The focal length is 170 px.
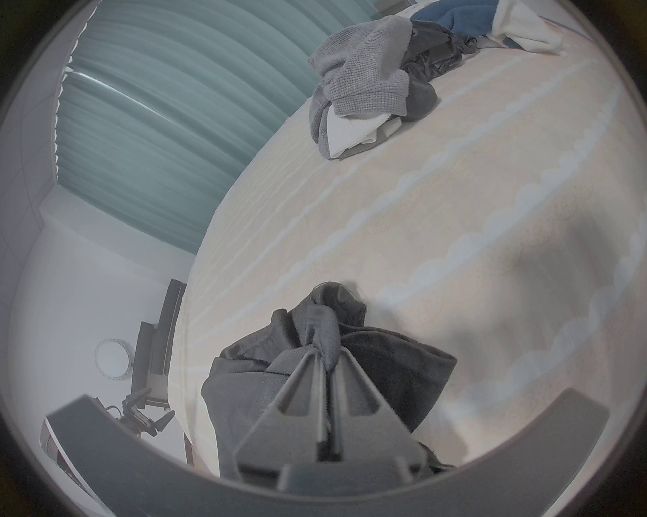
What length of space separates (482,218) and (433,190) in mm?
44

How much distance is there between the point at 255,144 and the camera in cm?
122.9

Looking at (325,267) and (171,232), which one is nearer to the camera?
(325,267)

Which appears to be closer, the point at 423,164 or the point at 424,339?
the point at 424,339

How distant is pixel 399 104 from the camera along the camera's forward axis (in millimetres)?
130

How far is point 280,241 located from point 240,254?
0.162 metres

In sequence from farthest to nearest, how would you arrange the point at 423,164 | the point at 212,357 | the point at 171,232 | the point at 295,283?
1. the point at 171,232
2. the point at 212,357
3. the point at 295,283
4. the point at 423,164

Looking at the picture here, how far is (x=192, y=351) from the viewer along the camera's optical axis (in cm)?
40.3

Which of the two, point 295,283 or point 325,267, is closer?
point 325,267

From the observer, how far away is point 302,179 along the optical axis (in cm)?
28.2

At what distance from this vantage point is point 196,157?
119.8 cm

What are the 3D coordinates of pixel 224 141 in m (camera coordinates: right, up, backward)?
(-0.813, 0.960, -1.153)

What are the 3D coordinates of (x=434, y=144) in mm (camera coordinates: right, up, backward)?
(103, 105, -126)

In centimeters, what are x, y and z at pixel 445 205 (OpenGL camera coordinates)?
(8.7, 3.8, -10.6)

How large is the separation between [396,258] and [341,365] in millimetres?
81

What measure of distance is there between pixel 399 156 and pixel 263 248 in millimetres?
236

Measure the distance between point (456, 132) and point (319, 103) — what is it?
0.221 meters

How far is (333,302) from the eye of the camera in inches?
4.72

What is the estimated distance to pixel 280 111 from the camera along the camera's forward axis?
1045mm

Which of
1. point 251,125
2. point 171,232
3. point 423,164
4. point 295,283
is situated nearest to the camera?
point 423,164

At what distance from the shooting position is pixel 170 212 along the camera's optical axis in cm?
158.4

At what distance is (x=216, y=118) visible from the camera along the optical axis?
0.984m

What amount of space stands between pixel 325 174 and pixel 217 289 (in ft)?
1.215
